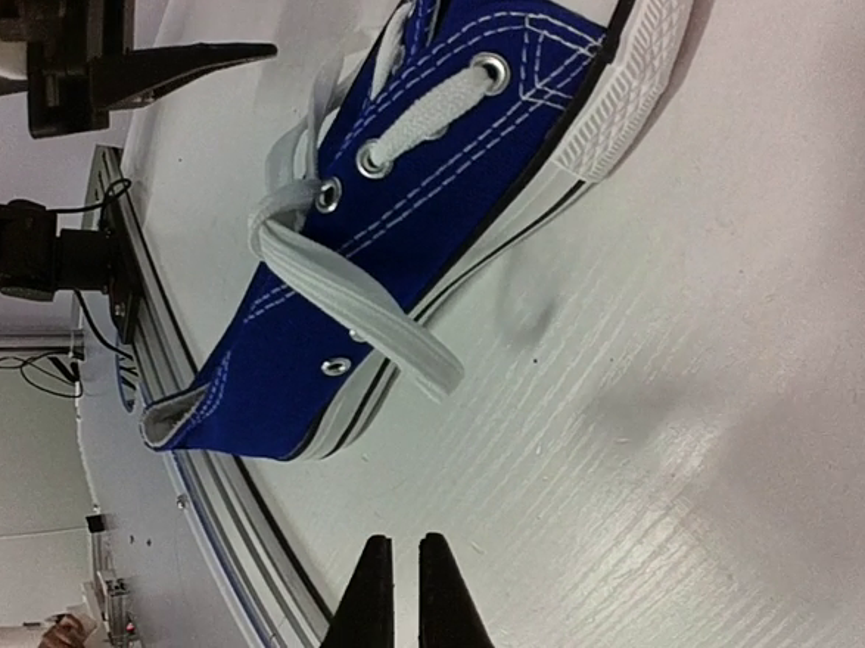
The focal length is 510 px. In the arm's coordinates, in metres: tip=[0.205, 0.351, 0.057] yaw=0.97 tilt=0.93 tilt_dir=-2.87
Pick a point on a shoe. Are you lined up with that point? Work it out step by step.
Shoe: pixel (512, 77)
Going straight down, the gripper lands at: (564, 482)
Error right in the image ≈ 0.015 m (as if seen from straight overhead; perspective puts the point's pixel left of the landing spot)
Error up in the image ≈ 0.099 m
Image right, in the arm's axes = (cos(yaw), sin(yaw)) = (cos(0.97), sin(0.97)) = (0.565, 0.825)
Image up, in the arm's axes = (-sin(yaw), cos(yaw)) = (-0.825, 0.565)
Move = error right * image right + error up * image up = 0.015 * (0.565, 0.825) + 0.099 * (-0.825, 0.565) = (-0.073, 0.068) m
New position = tip + move = (0.205, 0.351) + (-0.073, 0.068) = (0.132, 0.419) m
Length of the move = sqrt((-0.073)^2 + 0.068^2) = 0.100 m
Lined up (within 0.02 m)? 0.100 >= 0.02, so no
